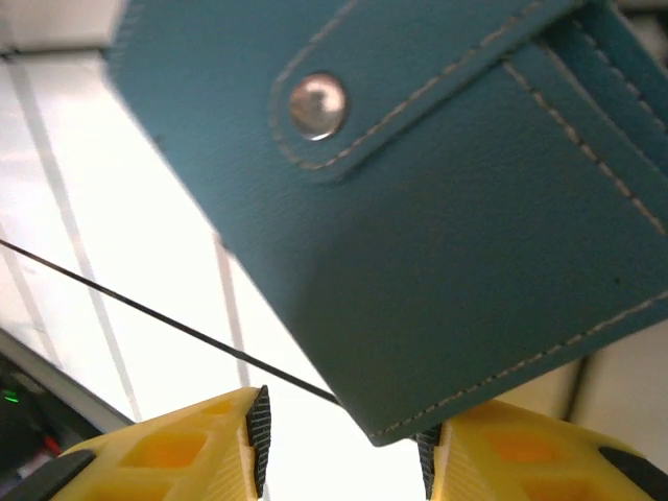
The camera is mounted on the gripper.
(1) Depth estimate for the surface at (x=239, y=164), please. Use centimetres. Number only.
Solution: 7.8
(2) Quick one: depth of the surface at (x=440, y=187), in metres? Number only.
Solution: 0.063
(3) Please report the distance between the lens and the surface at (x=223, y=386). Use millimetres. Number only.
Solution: 166
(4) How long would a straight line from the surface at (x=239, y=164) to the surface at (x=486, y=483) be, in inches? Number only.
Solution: 2.6
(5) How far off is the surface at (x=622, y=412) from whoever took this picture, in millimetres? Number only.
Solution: 79
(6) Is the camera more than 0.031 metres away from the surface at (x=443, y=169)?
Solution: Yep
